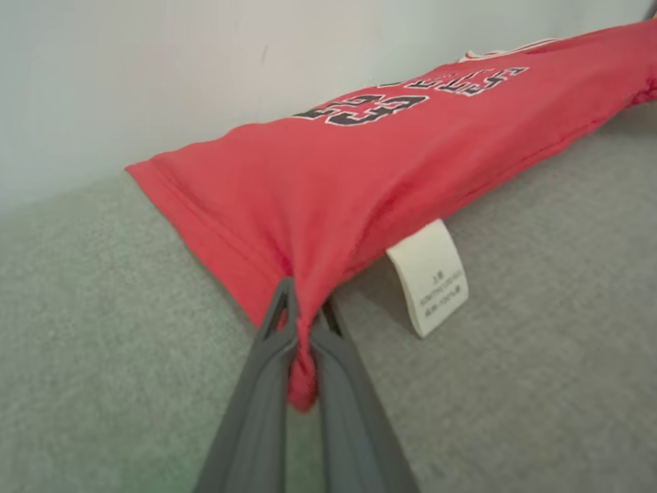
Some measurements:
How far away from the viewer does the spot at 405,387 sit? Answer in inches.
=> 4.2 in or so.
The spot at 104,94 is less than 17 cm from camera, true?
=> No
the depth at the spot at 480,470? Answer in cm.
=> It's 9.1 cm away.
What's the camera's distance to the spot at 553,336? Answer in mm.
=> It's about 121 mm away.
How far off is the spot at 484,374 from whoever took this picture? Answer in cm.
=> That's 11.1 cm.
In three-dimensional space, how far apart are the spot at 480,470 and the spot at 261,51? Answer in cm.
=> It's about 41.5 cm.
